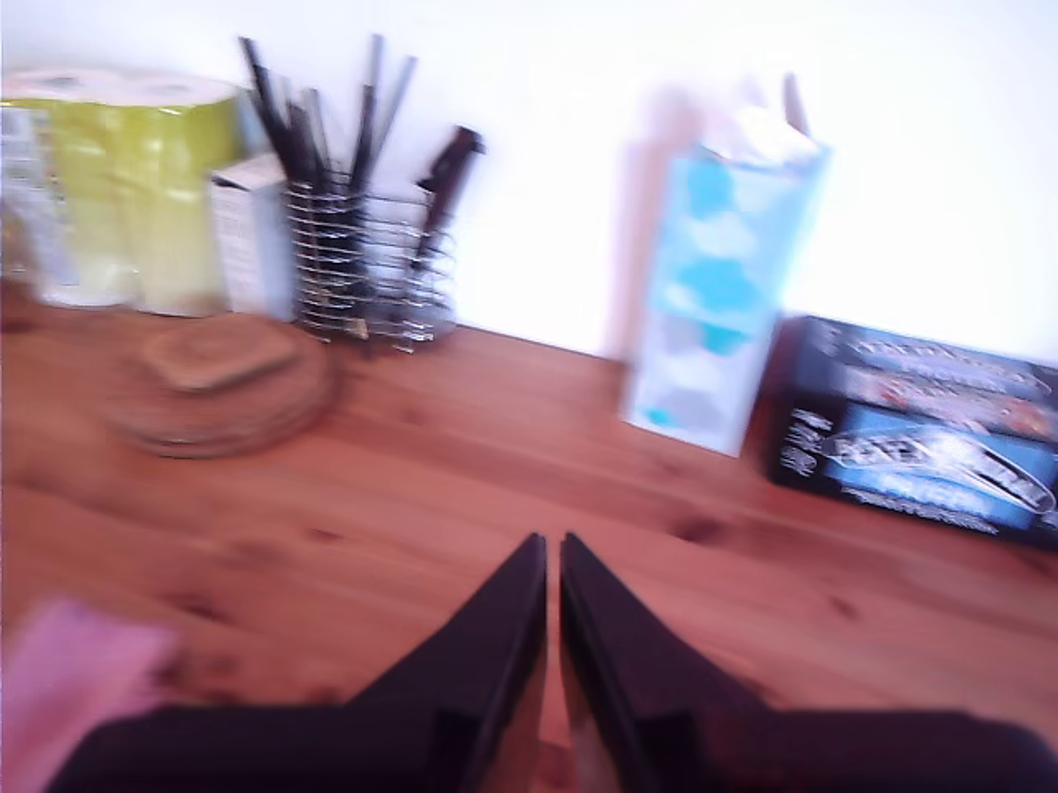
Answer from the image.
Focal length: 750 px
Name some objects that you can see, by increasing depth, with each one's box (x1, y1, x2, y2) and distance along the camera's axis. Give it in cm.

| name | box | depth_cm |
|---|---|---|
| pink cloth | [2, 600, 177, 793] | 39.9 |
| blue and white carton | [625, 147, 830, 456] | 53.9 |
| black box | [769, 317, 1058, 550] | 54.4 |
| round wooden board | [102, 322, 336, 456] | 59.8 |
| round wooden board | [122, 373, 337, 459] | 62.2 |
| black utensil | [238, 36, 298, 180] | 62.8 |
| black utensil | [347, 35, 384, 195] | 68.7 |
| black utensil | [412, 127, 484, 269] | 69.3 |
| paper towel roll pack | [3, 69, 241, 316] | 69.5 |
| black utensil | [303, 88, 332, 182] | 71.0 |
| white box | [210, 154, 296, 322] | 72.5 |
| wire mesh basket | [286, 183, 455, 352] | 74.4 |

